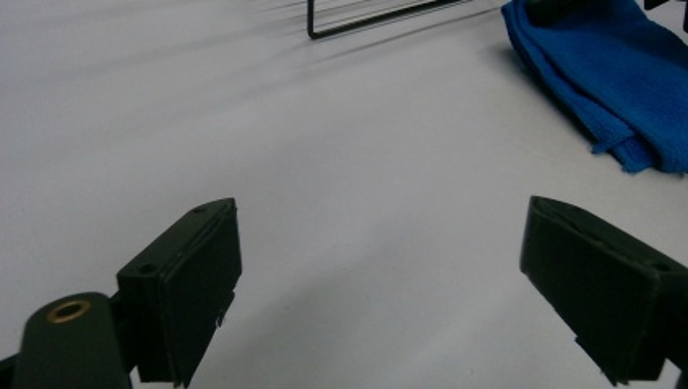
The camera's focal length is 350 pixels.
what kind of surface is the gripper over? a plain, pale smooth tabletop
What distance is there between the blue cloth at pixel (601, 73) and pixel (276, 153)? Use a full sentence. The segment joining the blue cloth at pixel (601, 73) and pixel (276, 153) has a length of 0.233 m.
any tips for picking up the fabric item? Pinch a fold or loose edge and lift slowly, watching for the dark item resting on it.
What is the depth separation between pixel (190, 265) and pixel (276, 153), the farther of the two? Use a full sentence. From the viewpoint, pixel (276, 153) is farther than pixel (190, 265) by approximately 0.116 m.
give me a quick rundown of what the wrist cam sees Two dark gripper fingers are open at the bottom left and right over a mostly bare, pale surface. A folded blue cloth sits at the top right with something dark on it, and part of a black wire frame shows at the top edge.
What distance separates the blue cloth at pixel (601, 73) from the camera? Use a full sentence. Looking through the camera, the blue cloth at pixel (601, 73) is about 0.245 m away.
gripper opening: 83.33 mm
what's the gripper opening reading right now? 83.33 mm
